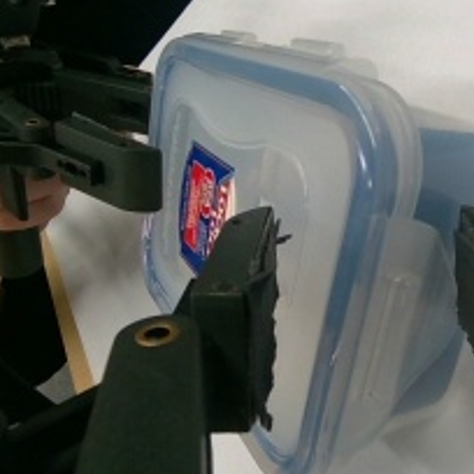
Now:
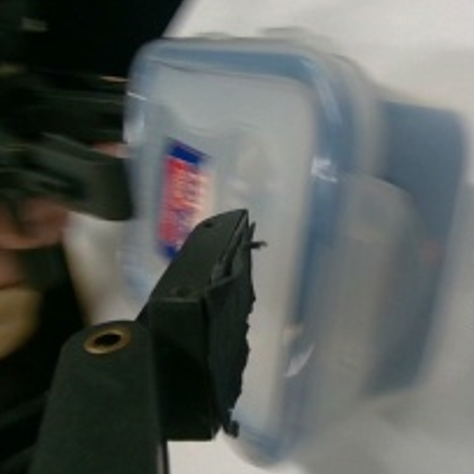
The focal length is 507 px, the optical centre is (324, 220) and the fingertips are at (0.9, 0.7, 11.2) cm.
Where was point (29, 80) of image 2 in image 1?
[48, 56]
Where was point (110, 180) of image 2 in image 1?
[143, 169]
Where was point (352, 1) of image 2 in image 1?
[378, 19]
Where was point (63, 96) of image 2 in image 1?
[84, 78]
